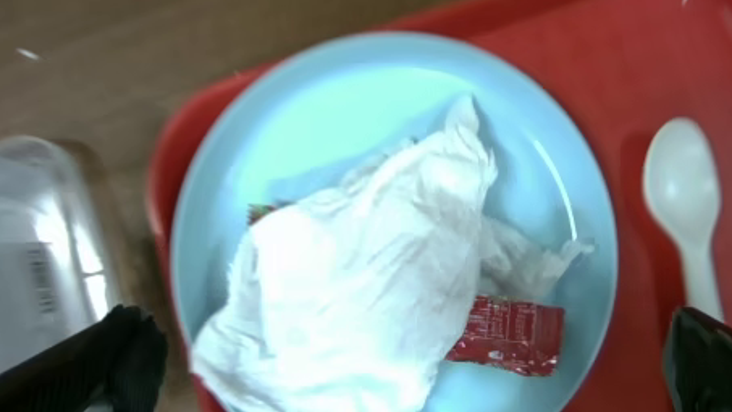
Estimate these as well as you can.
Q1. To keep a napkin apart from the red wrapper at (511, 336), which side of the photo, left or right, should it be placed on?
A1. left

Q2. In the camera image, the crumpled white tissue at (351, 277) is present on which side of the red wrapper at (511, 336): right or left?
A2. left

